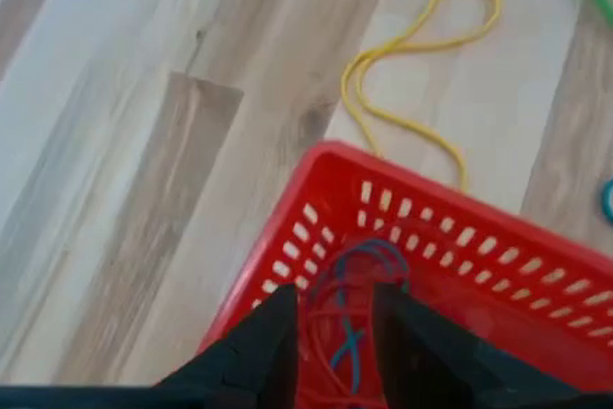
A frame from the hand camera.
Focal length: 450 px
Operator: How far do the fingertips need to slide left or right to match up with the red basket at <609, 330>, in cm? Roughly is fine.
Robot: Looks like 10 cm to the right.
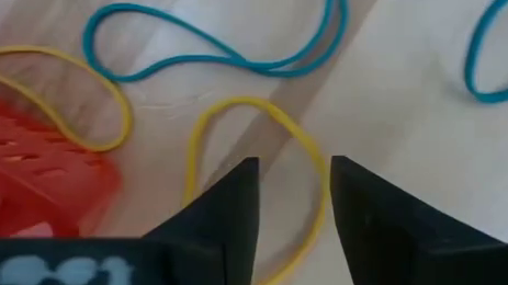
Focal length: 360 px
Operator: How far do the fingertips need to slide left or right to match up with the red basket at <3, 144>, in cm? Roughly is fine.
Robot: Looks like 8 cm to the left.
